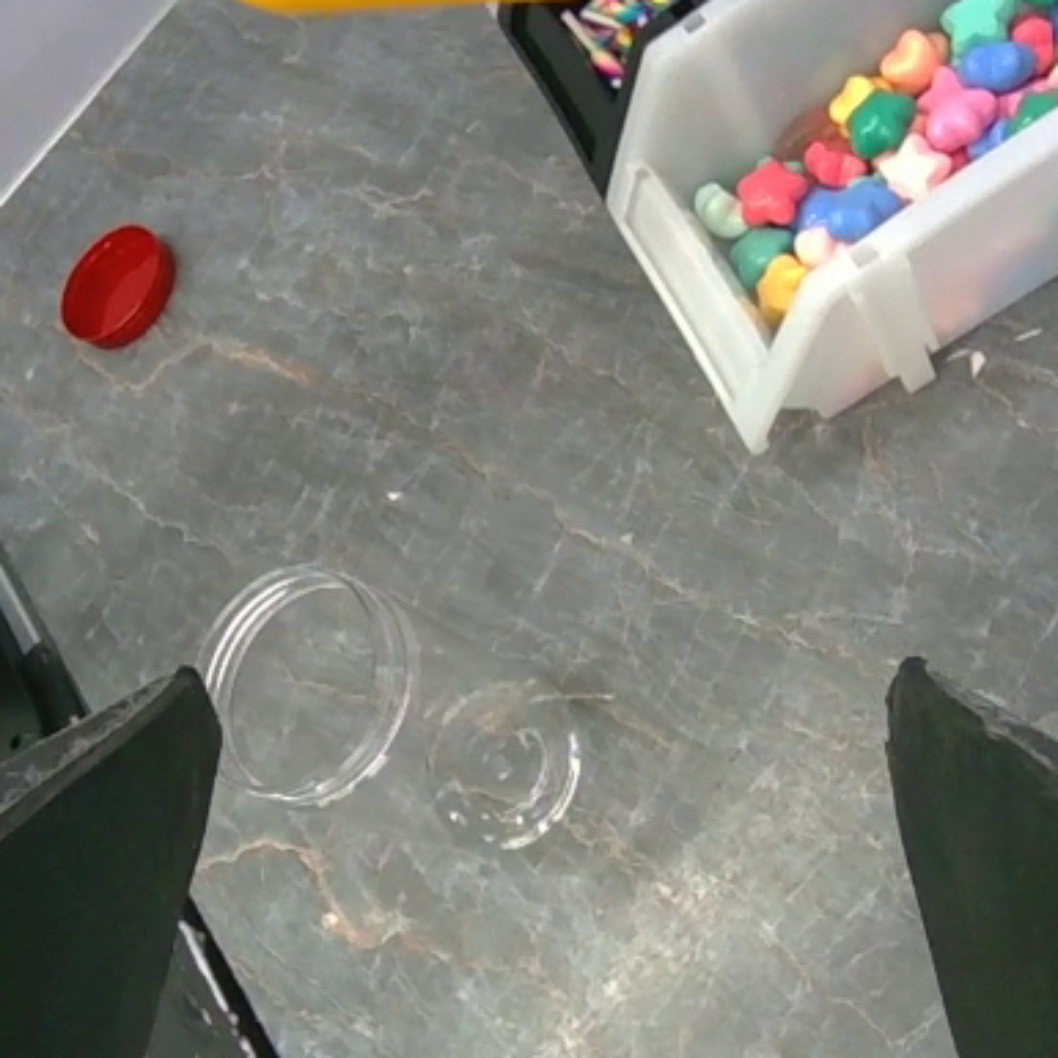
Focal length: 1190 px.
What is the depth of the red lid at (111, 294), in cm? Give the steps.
Actual size ≈ 6.5 cm
Opposite edges: (72, 333), (164, 242)
Size in the image = √((164 - 72)² + (333 - 242)²) = 129 px
Distance = focal length · actual size / size in the image = 1190 · 6.5 / 129 = 60.0 cm
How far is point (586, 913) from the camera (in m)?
0.376
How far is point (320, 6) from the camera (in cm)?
32.4
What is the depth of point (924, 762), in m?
0.134
